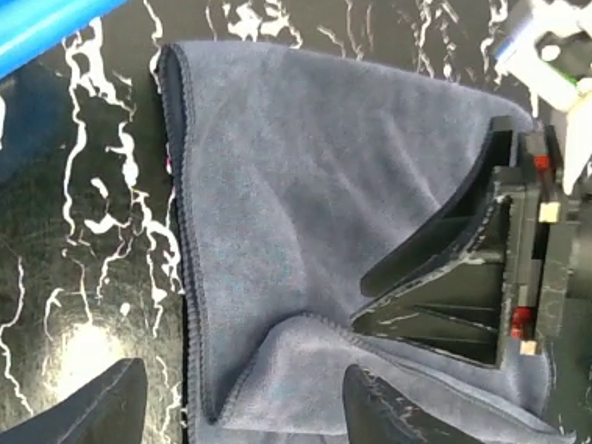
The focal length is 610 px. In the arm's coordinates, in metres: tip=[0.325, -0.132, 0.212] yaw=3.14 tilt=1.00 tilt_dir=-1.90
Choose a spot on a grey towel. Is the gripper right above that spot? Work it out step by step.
Grey towel: pixel (310, 158)
Spot straight below the gripper: (79, 349)
Offset right in the picture ≈ 0.142 m
Offset up in the picture ≈ 0.122 m
Picture right, in the arm's axes = (cos(yaw), sin(yaw)) = (cos(3.14), sin(3.14)) = (-1.000, 0.002)
Picture up, in the arm's axes = (-sin(yaw), cos(yaw)) = (-0.002, -1.000)
Move = offset right × picture right + offset up × picture up = 0.142 × (-1.000, 0.002) + 0.122 × (-0.002, -1.000) = (-0.142, -0.122) m
Target = tip + move = (0.325, -0.132) + (-0.142, -0.122) = (0.183, -0.254) m
Length of the move = √((-0.142)² + (-0.122)²) = 0.187 m
Lined up (within 0.02 m)? 0.187 ≥ 0.02, so no
